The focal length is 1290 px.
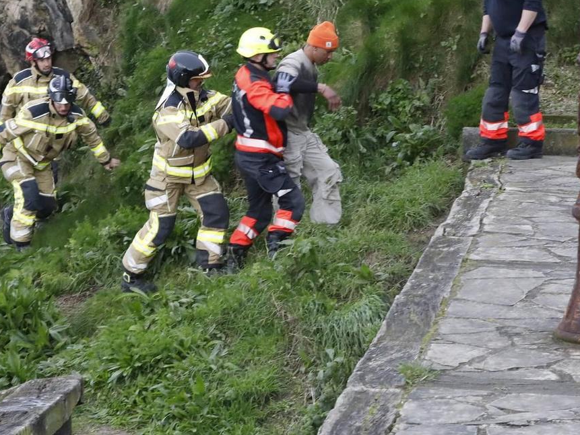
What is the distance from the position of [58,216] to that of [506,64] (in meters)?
5.49

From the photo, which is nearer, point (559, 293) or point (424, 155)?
point (559, 293)

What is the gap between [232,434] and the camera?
7171 millimetres

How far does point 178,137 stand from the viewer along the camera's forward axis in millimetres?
10980

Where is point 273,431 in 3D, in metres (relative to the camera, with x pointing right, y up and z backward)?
(-0.09, -1.18, -7.09)

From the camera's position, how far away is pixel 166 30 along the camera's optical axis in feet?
55.1

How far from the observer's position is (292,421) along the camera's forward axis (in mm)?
7145

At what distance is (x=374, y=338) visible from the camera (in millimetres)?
6977

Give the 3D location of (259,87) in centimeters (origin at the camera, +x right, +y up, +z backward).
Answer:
(-25, 104, -1030)

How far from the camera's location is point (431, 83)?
13.5m

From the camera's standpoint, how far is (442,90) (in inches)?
531

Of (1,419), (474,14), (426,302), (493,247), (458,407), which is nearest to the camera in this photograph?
(1,419)

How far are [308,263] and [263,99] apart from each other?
1.72 m

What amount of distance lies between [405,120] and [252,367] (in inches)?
221

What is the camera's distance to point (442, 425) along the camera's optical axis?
5.51 metres

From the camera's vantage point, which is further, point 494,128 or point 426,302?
point 494,128

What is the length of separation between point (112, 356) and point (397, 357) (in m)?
2.96

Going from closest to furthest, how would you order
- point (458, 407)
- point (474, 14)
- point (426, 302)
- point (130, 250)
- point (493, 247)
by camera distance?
point (458, 407) < point (426, 302) < point (493, 247) < point (130, 250) < point (474, 14)

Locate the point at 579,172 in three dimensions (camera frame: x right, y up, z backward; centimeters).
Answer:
(147, 23, -653)

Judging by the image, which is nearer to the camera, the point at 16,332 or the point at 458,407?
the point at 458,407

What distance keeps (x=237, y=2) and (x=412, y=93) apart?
10.5 ft

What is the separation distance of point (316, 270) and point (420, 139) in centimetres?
394

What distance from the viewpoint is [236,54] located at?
1497cm
